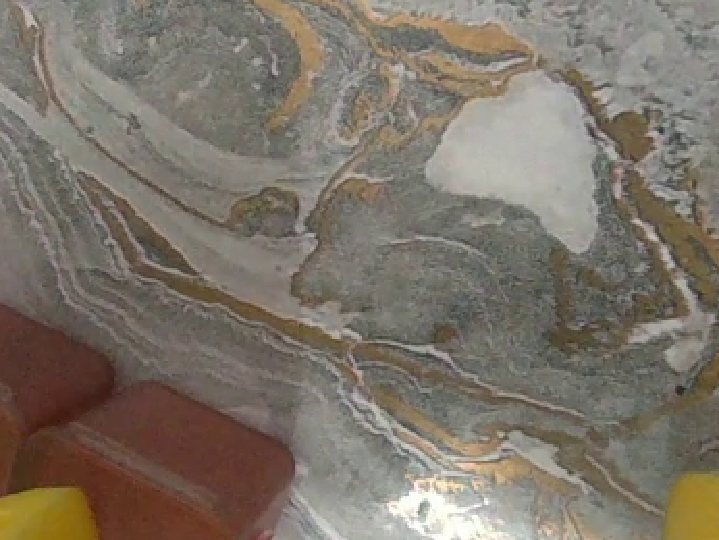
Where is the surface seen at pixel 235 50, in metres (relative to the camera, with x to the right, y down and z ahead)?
(-0.016, -0.028, 0.102)

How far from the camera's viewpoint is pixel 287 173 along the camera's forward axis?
0.104 metres

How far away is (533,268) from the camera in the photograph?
0.098 metres

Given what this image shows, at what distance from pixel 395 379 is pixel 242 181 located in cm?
3.2

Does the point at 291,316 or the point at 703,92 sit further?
the point at 291,316

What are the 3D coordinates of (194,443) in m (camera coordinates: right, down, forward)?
(-0.020, 0.021, 0.102)

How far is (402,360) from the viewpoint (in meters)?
0.105

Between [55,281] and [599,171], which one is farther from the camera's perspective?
[55,281]

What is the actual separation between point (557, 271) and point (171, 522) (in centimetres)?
5.3

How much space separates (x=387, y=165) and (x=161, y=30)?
35 mm

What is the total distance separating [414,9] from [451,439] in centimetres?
5.4

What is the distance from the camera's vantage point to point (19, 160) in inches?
4.54

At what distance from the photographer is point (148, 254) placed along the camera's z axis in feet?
0.369

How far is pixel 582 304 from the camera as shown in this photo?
0.097m

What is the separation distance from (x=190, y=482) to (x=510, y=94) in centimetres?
5.8

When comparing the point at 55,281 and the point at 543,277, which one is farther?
the point at 55,281

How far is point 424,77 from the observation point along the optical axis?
9.6 cm

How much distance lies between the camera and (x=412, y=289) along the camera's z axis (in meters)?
0.103

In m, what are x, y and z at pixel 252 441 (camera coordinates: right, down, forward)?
(-0.014, 0.023, 0.110)

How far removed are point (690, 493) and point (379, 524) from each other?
4.1cm

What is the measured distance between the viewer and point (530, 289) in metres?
0.098
